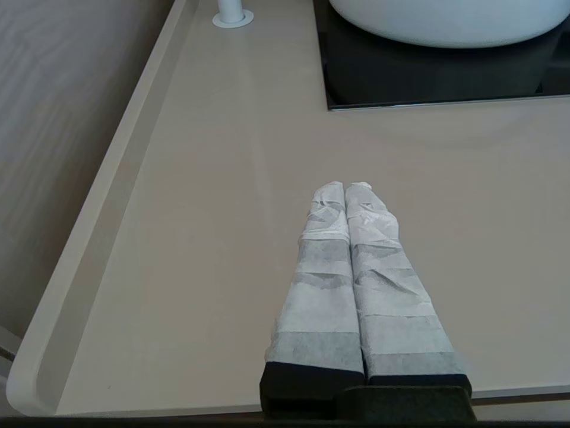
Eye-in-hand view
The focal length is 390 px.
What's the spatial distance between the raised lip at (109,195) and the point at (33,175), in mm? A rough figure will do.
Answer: 60 mm
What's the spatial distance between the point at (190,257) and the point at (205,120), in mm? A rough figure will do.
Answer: 164 mm
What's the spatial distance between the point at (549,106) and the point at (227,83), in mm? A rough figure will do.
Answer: 335 mm
